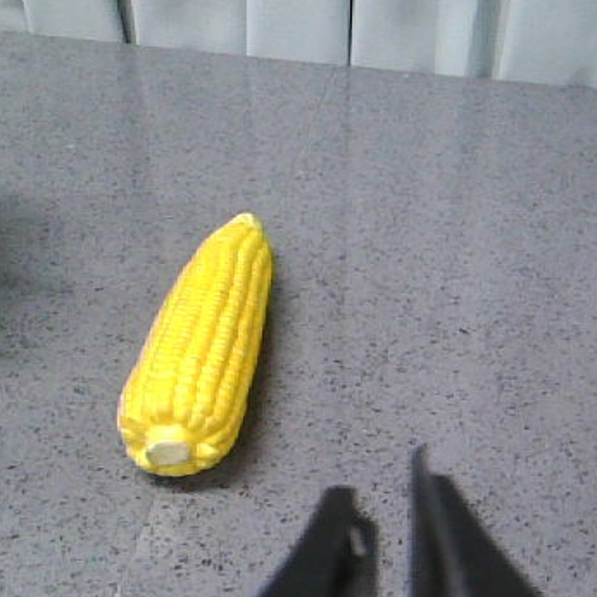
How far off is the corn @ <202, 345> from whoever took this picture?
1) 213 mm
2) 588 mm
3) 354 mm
3
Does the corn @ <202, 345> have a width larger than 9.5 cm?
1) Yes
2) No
2
